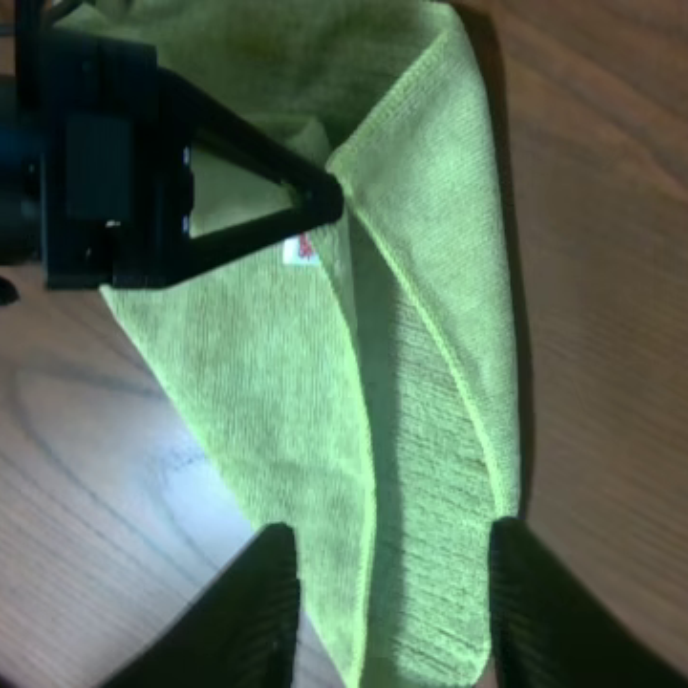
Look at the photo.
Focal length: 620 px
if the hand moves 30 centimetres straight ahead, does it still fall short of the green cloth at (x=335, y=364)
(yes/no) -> no
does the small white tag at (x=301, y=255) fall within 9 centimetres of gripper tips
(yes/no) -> no
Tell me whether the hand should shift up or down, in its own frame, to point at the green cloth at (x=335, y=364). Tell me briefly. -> Go down.
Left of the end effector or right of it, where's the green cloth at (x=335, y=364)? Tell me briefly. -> Left, as far as I can tell.
